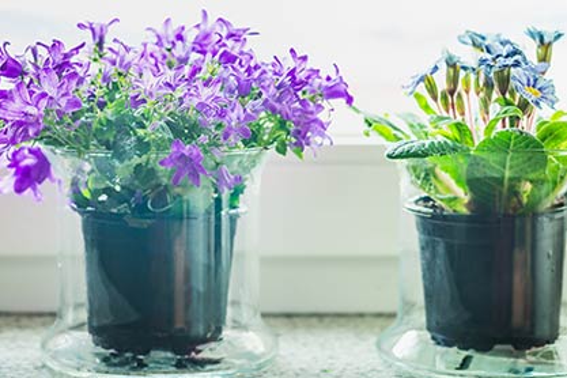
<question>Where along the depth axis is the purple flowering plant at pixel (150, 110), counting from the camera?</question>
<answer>Roughly 45.1in</answer>
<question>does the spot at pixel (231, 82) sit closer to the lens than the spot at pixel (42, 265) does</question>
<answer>Yes</answer>
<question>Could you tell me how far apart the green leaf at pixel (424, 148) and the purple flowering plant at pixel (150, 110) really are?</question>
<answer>Roughly 6.6in</answer>
